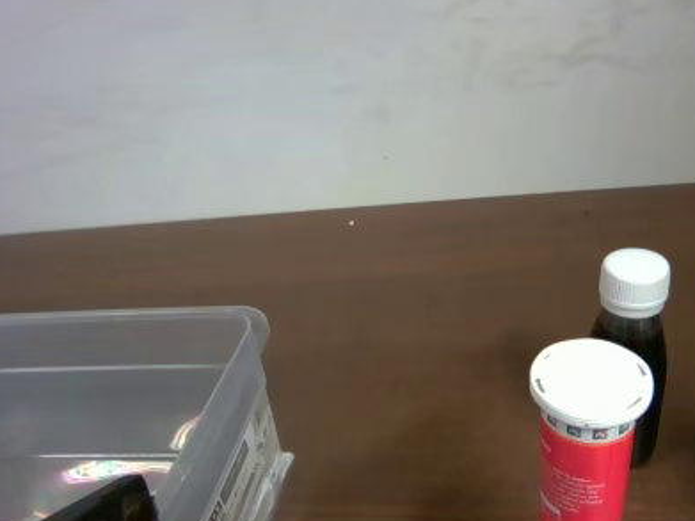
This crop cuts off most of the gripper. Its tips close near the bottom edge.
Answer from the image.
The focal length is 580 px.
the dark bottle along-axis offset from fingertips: 16.7 cm
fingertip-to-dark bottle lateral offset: Right: 9.0 cm
